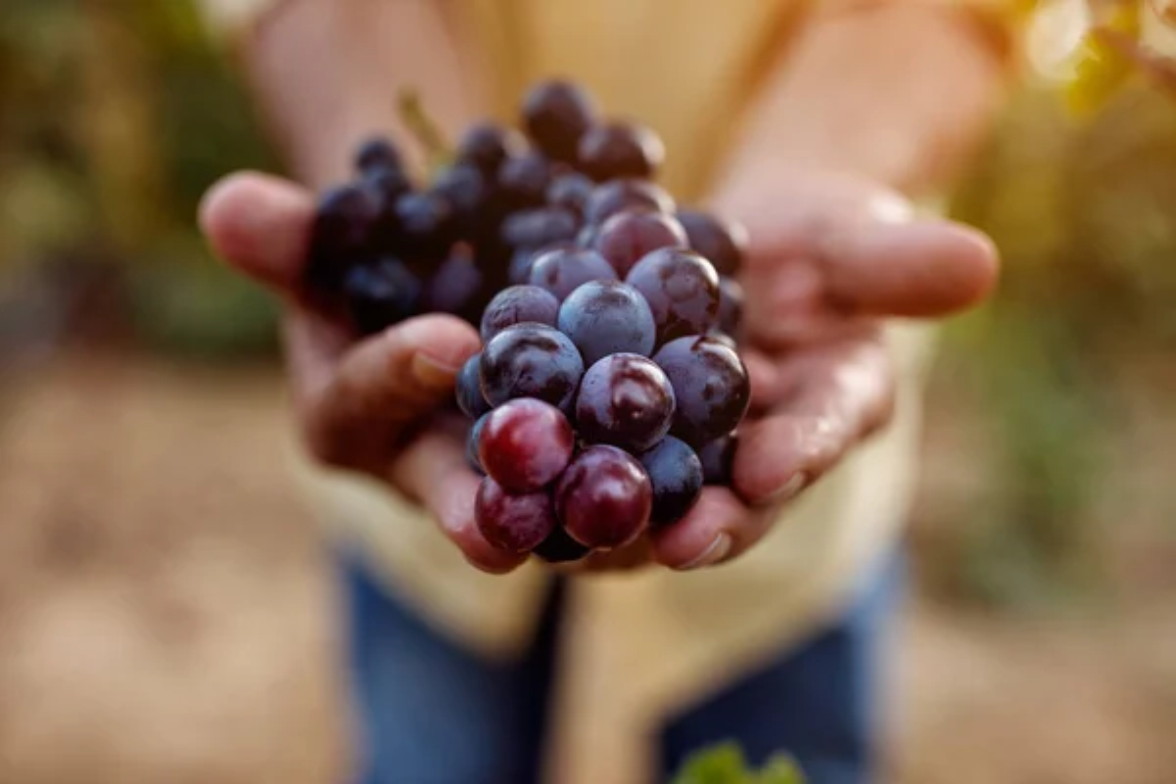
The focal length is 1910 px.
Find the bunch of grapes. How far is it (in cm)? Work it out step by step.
Location: (559, 316)
Endpoints: (383, 140), (685, 512)
Size in pixels = √((685 − 383)² + (512 − 140)²) = 479 px
Physical size ≈ 10.5 cm
Depth = focal length × physical size ÷ size in pixels = 1910 × 10.5 ÷ 479 = 41.9 cm
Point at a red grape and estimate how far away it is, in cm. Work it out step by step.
Location: (604, 498)
Endpoints: (602, 445), (606, 547)
Size in pixels = √((606 − 602)² + (547 − 445)²) = 102 px
Physical size ≈ 2.1 cm
Depth = focal length × physical size ÷ size in pixels = 1910 × 2.1 ÷ 102 = 39.3 cm
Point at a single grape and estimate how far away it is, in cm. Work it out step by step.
Location: (704, 387)
Endpoints: (692, 336), (716, 438)
Size in pixels = √((716 − 692)² + (438 − 336)²) = 105 px
Physical size ≈ 2.2 cm
Depth = focal length × physical size ÷ size in pixels = 1910 × 2.2 ÷ 105 = 40.0 cm
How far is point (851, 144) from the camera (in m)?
0.603
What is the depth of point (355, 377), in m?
0.455
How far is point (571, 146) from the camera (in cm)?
51.4
